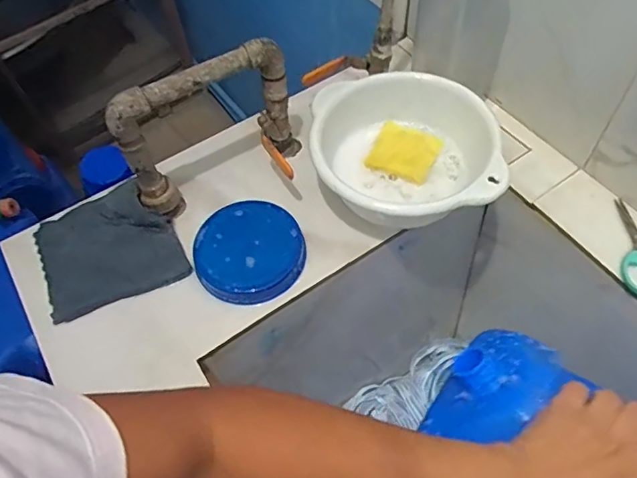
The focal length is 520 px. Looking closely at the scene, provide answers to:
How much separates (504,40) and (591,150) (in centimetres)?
17.0

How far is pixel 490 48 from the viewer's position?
65.2cm

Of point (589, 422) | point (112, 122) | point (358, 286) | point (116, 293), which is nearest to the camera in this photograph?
point (589, 422)

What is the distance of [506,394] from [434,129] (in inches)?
13.87

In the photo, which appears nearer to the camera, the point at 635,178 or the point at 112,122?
the point at 112,122

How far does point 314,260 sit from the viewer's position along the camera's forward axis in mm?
586

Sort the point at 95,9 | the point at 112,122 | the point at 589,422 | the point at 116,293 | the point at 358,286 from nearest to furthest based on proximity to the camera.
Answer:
the point at 589,422
the point at 112,122
the point at 116,293
the point at 358,286
the point at 95,9

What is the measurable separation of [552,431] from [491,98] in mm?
467

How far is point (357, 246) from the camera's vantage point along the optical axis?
1.921ft

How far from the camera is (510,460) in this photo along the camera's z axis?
0.35 meters

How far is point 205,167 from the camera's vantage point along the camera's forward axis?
26.98 inches

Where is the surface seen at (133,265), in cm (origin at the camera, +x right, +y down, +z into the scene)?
(-21.0, 3.0, 58.8)

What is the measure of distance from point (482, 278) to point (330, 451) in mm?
498

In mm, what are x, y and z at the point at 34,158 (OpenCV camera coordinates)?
(-768, -218, 1404)

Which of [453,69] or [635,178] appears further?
[453,69]

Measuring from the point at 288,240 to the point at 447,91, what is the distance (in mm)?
259

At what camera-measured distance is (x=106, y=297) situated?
568mm

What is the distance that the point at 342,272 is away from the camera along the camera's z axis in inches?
23.27

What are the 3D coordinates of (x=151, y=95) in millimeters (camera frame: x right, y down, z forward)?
(-164, -141, 509)

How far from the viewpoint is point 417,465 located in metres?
0.34

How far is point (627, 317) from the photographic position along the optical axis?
0.58 metres

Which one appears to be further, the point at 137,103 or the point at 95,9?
the point at 95,9

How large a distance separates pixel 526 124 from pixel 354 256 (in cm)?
29.6
